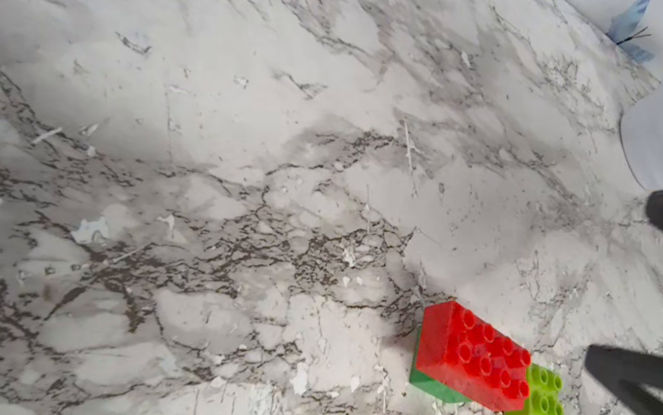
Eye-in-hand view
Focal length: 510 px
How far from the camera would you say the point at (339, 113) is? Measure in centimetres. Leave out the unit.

29.3

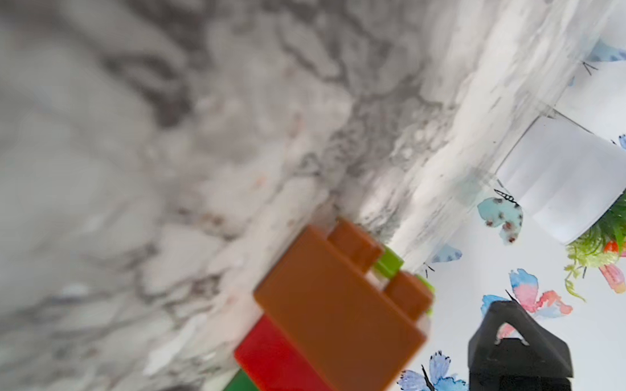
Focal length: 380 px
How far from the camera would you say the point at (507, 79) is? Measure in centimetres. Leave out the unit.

15.9

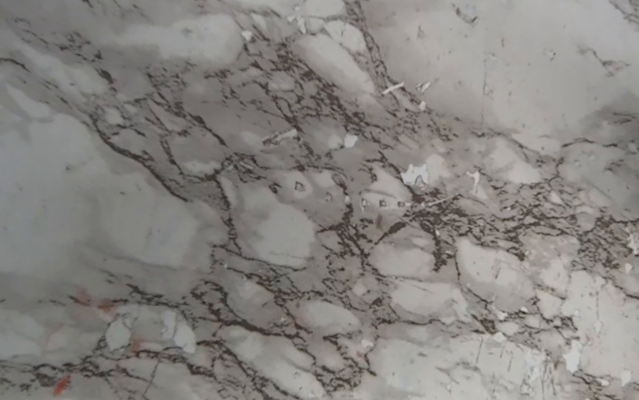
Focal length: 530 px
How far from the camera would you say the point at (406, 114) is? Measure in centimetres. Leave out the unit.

22.2

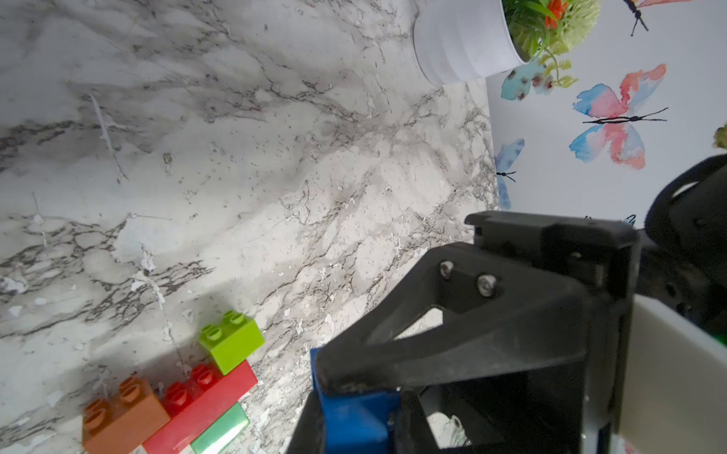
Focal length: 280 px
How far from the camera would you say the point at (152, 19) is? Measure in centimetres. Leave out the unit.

18.8

